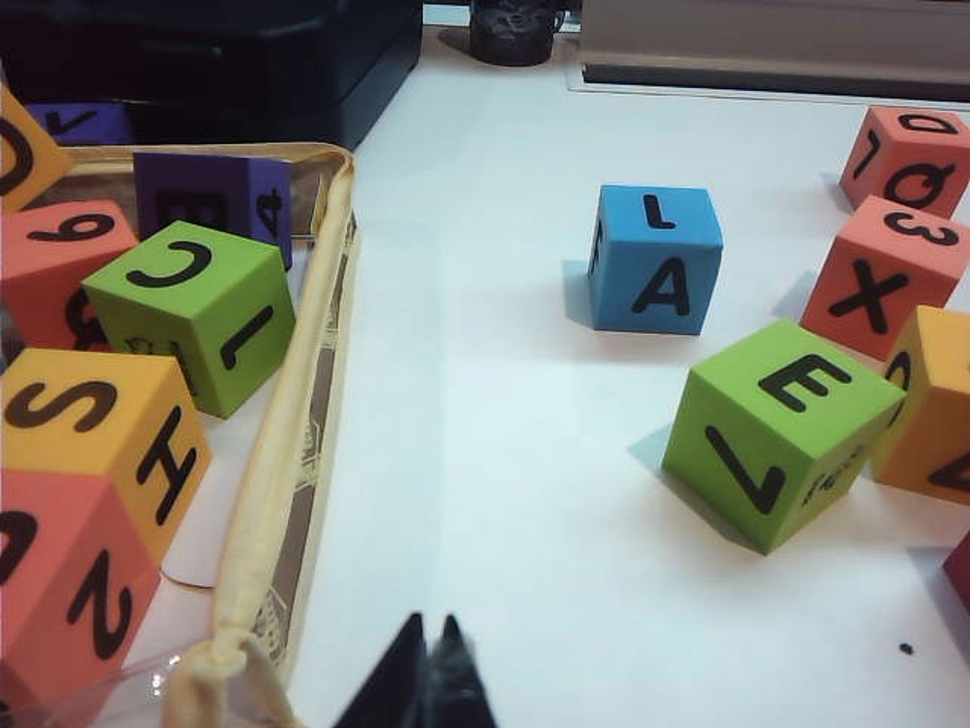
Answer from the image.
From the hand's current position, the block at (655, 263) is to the right.
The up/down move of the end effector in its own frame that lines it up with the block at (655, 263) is 1in down.
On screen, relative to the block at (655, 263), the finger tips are lower.
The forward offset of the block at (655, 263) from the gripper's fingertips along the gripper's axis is 9in.
